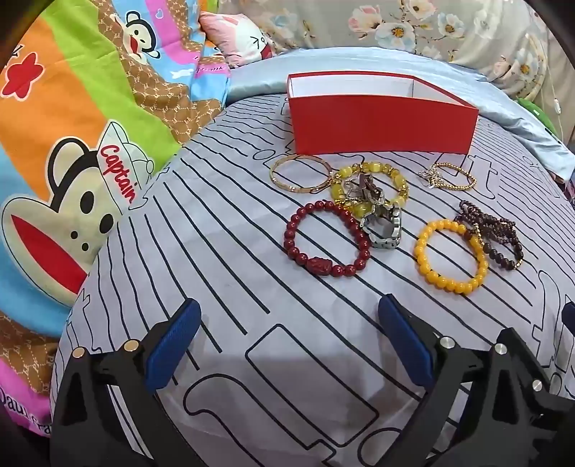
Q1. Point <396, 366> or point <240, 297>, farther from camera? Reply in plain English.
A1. Given point <396, 366> and point <240, 297>, the farther one from the lens is point <240, 297>.

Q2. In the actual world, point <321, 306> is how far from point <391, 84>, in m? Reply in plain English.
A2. In the real scene, point <321, 306> and point <391, 84> are separated by 0.375 metres, point to point.

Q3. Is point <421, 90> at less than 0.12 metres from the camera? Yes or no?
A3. no

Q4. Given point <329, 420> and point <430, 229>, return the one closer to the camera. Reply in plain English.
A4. Measured from the camera, the closer of point <329, 420> and point <430, 229> is point <329, 420>.

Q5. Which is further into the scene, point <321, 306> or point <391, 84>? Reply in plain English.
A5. Between point <391, 84> and point <321, 306>, the one that lies farther from the camera is point <391, 84>.

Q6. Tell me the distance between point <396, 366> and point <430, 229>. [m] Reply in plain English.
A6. From point <396, 366> to point <430, 229> it is 0.101 metres.

